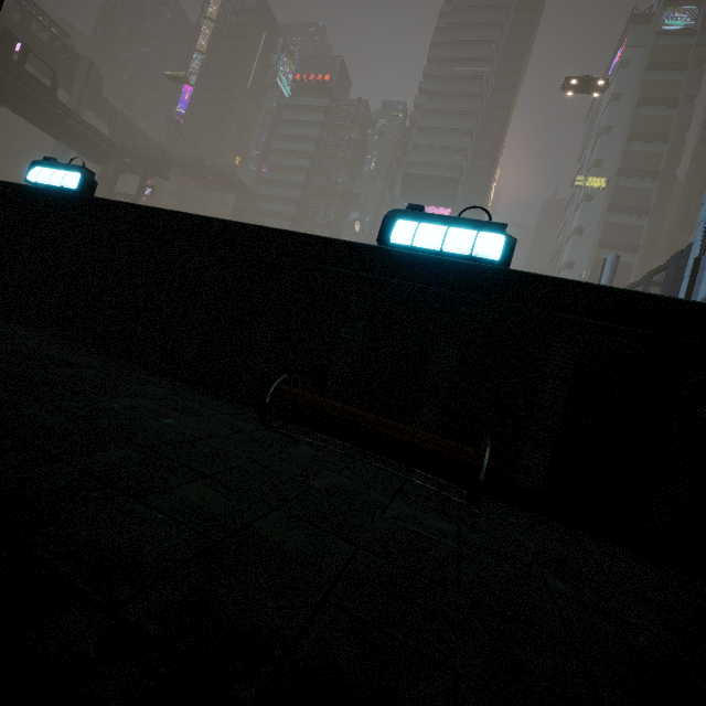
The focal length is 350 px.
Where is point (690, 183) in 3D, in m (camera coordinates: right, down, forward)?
(66.95, -33.64, 70.12)

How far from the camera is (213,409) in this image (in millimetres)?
3197

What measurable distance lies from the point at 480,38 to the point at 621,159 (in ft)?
97.1

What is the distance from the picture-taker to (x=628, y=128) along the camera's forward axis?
184 ft

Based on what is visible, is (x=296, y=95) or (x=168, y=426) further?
(x=296, y=95)

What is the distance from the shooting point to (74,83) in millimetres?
51250

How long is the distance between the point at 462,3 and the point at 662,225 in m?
48.2

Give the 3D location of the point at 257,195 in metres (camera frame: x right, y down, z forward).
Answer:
(-18.35, -30.23, 67.88)

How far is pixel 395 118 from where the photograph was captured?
63656 millimetres

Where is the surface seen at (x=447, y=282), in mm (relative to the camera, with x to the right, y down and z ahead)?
(907, -674, 3395)

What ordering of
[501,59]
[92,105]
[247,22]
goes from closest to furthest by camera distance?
1. [92,105]
2. [501,59]
3. [247,22]

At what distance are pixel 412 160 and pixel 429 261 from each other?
62.0 m

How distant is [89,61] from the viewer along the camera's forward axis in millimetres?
51938

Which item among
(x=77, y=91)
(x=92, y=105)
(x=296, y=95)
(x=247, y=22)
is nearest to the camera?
(x=77, y=91)

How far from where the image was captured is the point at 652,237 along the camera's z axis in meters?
56.1

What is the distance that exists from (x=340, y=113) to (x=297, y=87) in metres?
9.47

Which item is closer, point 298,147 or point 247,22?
point 298,147

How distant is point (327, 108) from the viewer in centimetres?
6538

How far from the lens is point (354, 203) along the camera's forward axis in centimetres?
6569

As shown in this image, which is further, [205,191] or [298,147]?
[205,191]

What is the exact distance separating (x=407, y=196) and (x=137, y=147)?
129 feet

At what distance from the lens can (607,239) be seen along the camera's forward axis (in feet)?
181

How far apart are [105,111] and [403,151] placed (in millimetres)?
50217
